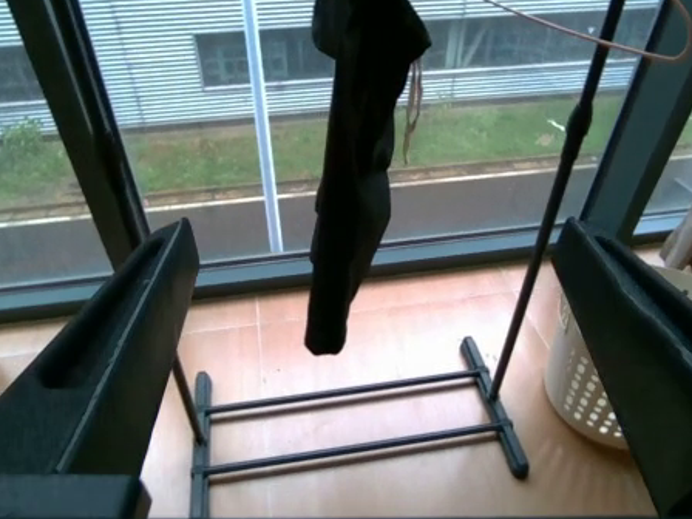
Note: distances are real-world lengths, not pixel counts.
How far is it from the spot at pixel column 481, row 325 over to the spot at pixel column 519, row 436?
36.6 cm

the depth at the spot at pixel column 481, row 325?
151.7 cm

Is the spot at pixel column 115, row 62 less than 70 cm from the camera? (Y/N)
N

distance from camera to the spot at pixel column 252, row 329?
150.8 cm

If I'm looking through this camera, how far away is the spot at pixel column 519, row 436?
124.1 cm

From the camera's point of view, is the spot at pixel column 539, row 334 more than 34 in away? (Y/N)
Y

